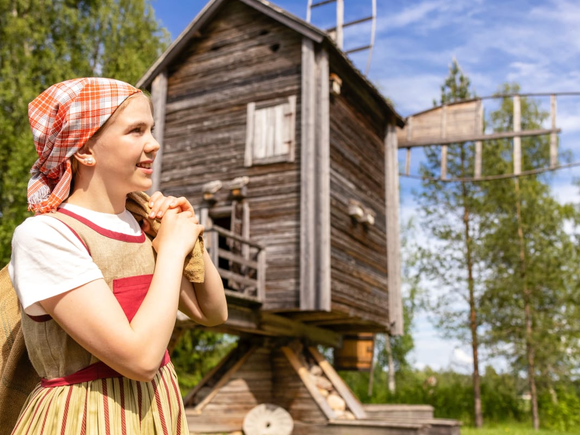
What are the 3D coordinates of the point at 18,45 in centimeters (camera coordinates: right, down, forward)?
(-785, -497, 1906)

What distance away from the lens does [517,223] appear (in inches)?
805

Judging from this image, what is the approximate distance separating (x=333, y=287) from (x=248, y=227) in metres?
1.87

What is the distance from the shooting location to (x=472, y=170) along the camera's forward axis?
20837mm

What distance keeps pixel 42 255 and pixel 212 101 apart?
11896mm

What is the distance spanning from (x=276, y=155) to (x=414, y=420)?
5522mm

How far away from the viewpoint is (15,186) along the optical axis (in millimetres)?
17235

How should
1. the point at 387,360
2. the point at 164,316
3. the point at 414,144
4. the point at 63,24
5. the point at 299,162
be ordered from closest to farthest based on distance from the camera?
1. the point at 164,316
2. the point at 299,162
3. the point at 414,144
4. the point at 63,24
5. the point at 387,360

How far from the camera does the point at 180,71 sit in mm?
13826

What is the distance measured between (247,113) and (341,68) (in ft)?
6.66

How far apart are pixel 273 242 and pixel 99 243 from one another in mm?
10065

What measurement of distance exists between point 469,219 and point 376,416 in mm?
9229

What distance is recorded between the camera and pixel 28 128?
1895cm

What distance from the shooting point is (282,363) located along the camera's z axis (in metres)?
13.0

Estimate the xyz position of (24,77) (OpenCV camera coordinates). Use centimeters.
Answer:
(-719, -379, 1787)

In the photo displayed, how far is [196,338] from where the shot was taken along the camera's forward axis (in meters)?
20.9

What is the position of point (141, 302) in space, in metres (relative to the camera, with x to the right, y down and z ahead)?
(-0.39, 0.22, 1.75)

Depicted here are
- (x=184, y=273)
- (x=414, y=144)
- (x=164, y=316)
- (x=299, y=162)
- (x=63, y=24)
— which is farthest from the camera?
(x=63, y=24)

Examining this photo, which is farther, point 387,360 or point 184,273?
point 387,360

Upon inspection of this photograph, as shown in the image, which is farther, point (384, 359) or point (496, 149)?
point (384, 359)

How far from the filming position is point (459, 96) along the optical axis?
20573 millimetres

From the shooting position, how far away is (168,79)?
1394 centimetres

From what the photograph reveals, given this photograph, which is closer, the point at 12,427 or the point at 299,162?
the point at 12,427
